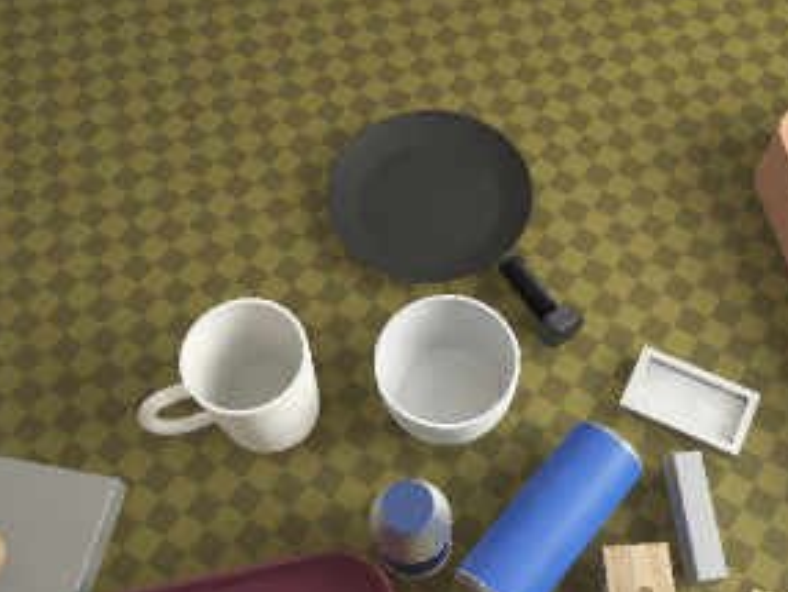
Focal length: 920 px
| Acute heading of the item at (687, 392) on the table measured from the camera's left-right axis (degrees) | 28 |
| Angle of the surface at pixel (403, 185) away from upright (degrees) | 90 |
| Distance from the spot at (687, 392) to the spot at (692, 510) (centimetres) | 9.5 |
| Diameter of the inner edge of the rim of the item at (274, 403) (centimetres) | 7.4 |
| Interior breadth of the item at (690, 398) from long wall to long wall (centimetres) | 3.7 |
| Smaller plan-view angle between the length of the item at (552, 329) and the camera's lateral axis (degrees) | 58 |
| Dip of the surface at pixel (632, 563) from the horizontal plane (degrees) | 0 |
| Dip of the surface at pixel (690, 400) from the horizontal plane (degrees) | 0 |
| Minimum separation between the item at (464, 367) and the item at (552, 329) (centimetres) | 3.4 |
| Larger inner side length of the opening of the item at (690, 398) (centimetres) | 7.3 |
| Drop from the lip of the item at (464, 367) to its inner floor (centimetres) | 5.9 |
